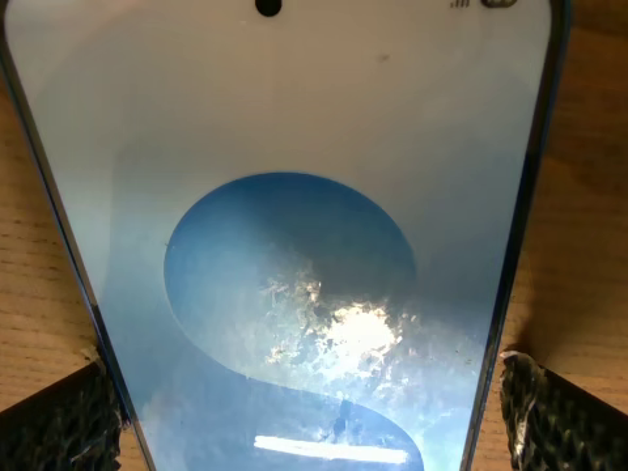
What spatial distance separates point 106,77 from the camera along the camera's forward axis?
6.4 cm

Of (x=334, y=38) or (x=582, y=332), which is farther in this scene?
(x=582, y=332)

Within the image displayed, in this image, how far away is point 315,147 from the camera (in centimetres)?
6.7

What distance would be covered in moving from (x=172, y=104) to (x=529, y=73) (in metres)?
0.05

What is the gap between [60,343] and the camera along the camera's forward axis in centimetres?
9.2

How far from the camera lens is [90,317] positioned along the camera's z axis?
0.09 metres

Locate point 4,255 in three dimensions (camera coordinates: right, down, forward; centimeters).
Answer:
(-5.9, 0.4, 8.2)

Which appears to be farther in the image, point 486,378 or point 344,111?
point 486,378

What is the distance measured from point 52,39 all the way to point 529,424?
109mm

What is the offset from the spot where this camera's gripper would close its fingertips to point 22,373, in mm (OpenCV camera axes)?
(-67, -3, 1)

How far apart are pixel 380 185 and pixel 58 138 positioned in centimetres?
5.3

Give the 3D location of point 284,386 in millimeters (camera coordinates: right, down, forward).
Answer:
(-6, 32, 89)

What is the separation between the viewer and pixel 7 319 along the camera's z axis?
89mm

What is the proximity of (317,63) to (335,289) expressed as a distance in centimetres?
3.9

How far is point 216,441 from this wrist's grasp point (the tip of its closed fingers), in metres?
0.03

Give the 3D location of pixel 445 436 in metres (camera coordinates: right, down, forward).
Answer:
(0.030, 0.046, 0.095)

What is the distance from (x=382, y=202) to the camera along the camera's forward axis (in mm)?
70

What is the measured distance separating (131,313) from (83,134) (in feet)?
0.11

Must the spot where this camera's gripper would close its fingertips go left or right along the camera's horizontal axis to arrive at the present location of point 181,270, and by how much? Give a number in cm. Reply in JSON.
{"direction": "left", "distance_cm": 2.5}

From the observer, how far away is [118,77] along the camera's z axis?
6.4cm

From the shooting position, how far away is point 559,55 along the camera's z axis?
61mm

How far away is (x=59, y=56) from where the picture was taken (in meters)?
0.06

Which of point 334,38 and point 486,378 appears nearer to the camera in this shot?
point 334,38

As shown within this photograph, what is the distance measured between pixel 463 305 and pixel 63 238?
7.6 centimetres
